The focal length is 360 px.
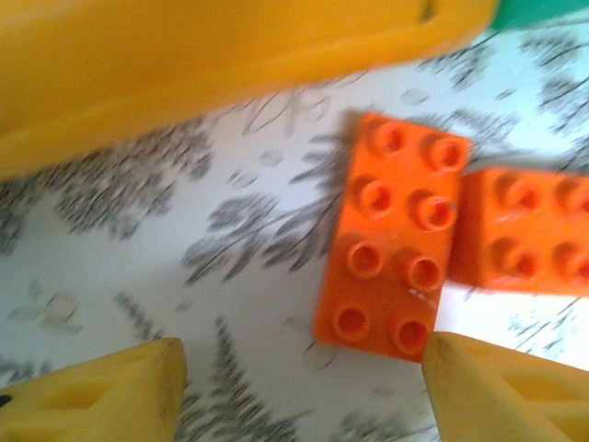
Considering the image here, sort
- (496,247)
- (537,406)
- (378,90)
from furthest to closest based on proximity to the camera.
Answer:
(378,90), (496,247), (537,406)

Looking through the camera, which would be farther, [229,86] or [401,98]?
[401,98]

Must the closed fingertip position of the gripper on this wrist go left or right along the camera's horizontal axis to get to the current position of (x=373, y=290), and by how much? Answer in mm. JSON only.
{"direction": "right", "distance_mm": 18}

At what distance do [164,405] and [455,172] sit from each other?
3.68 inches

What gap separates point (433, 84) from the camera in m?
0.110

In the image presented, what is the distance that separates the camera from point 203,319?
0.331ft

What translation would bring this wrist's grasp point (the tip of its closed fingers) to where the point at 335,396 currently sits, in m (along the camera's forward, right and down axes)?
(0.008, 0.009, 0.016)

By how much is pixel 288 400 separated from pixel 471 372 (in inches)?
2.06

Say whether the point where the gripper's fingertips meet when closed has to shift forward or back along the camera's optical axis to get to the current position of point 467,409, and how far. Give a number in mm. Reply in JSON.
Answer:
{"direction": "back", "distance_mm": 23}

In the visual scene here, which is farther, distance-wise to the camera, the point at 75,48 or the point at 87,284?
the point at 87,284

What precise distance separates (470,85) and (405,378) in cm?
9.1

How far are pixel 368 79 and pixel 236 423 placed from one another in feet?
0.353

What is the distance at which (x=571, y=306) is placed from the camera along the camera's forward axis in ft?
0.356

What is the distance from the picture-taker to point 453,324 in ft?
0.347

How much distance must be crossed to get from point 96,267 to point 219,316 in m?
0.037

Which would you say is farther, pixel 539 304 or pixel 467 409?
pixel 539 304

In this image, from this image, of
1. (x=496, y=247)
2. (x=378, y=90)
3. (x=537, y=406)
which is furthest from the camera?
(x=378, y=90)

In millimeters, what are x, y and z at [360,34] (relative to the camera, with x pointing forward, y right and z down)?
(75, 13, -39)

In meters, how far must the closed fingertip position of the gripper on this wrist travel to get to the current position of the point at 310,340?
0.009

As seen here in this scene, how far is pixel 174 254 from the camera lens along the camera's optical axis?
0.102 m

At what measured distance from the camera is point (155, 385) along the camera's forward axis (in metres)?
0.076

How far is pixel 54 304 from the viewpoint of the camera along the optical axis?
9.9 centimetres

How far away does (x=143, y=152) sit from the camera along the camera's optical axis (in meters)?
0.103

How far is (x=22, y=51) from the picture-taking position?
0.060 metres

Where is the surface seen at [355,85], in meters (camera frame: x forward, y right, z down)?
(0.109, 0.018, -0.041)

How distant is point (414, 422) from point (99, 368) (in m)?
0.085

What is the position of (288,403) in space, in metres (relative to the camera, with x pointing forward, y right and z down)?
(0.101, -0.003, 0.052)
